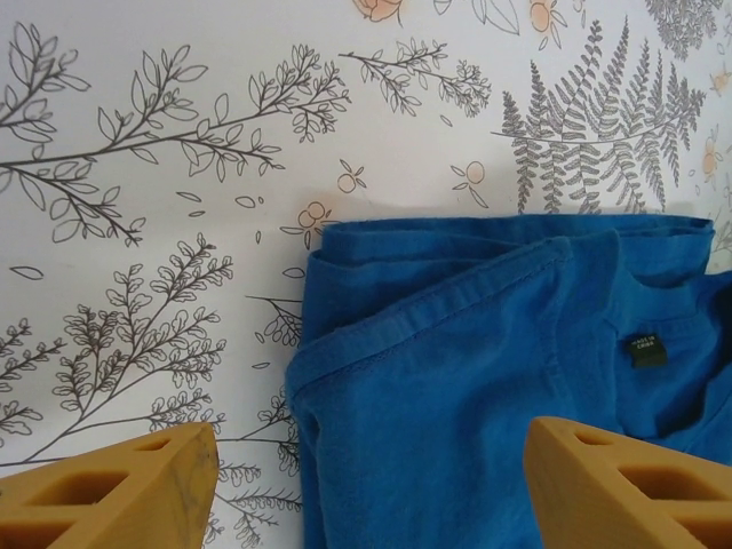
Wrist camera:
Q: Which way — left or right — should the gripper slide to avoid the small dark neck label?
A: left
Q: If the gripper picked up the small dark neck label, would it bring it closer to the camera or farther from the camera to place it at the blue cloth located at x=453, y=331?
A: closer
Q: Toward the blue cloth located at x=453, y=331: must the small dark neck label shift left or right in the frame?
A: left
